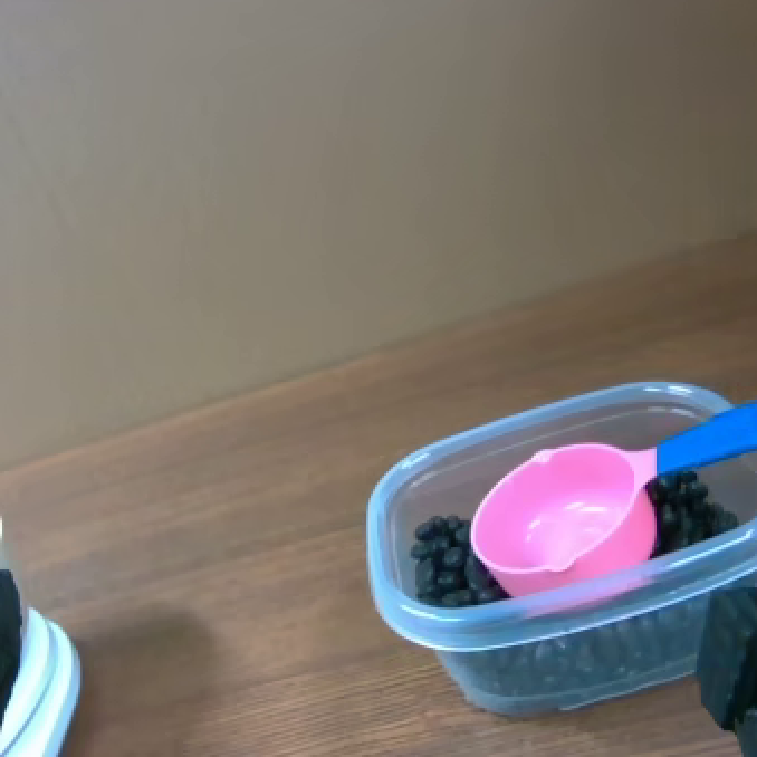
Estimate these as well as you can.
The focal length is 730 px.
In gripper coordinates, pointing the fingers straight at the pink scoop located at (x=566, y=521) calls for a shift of 8.1 centimetres right and 12.2 centimetres down.
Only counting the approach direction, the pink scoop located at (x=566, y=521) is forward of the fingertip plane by 17.9 centimetres.
